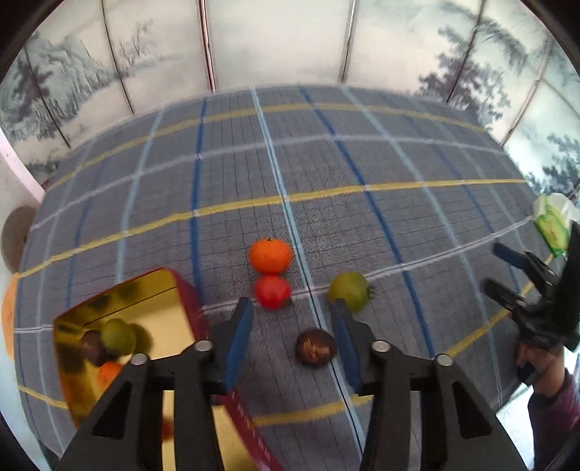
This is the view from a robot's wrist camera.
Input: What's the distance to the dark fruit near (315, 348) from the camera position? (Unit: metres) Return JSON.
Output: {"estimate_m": 0.159}
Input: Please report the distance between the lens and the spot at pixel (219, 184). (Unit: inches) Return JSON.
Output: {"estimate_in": 10.1}
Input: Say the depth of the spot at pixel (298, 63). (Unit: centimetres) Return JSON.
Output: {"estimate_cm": 60.3}
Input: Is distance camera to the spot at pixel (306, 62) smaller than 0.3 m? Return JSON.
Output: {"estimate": false}
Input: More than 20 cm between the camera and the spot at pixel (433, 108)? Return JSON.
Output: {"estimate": true}
